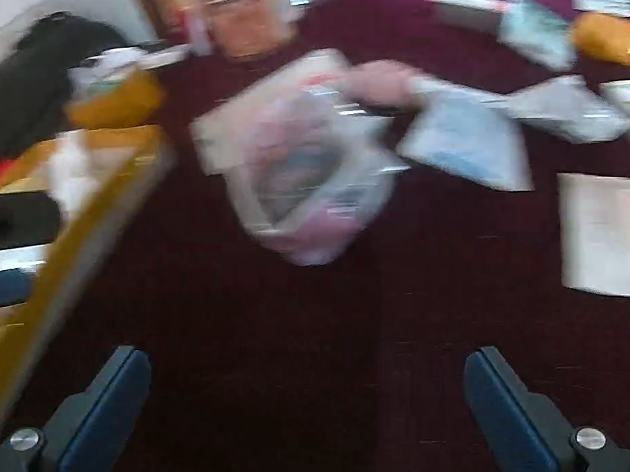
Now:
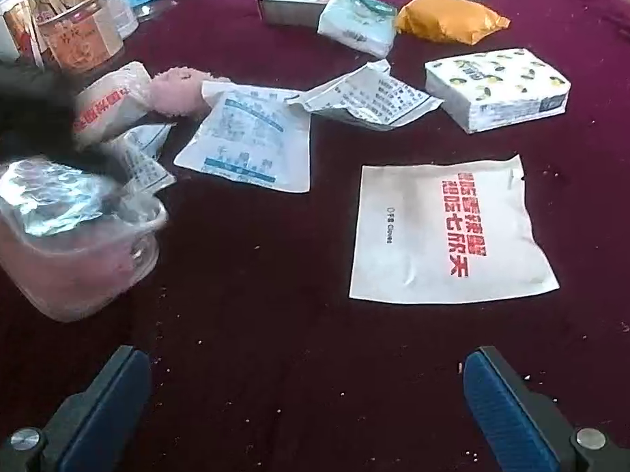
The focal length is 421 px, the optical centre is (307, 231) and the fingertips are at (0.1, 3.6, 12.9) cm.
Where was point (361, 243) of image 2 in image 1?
[574, 241]
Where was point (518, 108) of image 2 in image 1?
out of view
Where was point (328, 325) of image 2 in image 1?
[556, 307]
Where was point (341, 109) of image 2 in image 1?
[549, 120]
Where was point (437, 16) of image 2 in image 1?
[611, 37]
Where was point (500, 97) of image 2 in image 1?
out of view
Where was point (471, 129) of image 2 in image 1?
out of view
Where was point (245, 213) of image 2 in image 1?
[472, 206]
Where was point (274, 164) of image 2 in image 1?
[492, 164]
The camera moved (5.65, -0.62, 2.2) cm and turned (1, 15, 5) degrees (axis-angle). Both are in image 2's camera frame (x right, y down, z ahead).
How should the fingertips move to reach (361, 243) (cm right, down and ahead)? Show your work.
Same point in image 1: (574, 241)
Lens distortion: too large to triangulate
Depth ≈ 17.3 cm
Right of the camera = (x − centre x) × depth / focal length = (361 − 307) × 17.3 / 421 = 2.2 cm
Down from the camera = (y − centre y) × depth / focal length = (243 − 231) × 17.3 / 421 = 0.5 cm
Offset = (right, down, depth) − fingertips = (2.2, 0.5, 17.3) − (0.1, 3.6, 12.9) = (2.1, -3.1, 4.4) cm
Would the fingertips close on that exact spot? no
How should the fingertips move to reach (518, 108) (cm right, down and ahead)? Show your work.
Same point in image 1: out of view, so can't triangulate
Depth ≈ 20.2 cm
Right of the camera ≈ 11.5 cm
Down from the camera ≈ -6.7 cm
Offset = (right, down, depth) − fingertips = (11.5, -6.7, 20.2) − (0.1, 3.6, 12.9) = (11.4, -10.3, 7.3) cm
Would the fingertips close on that exact spot? no
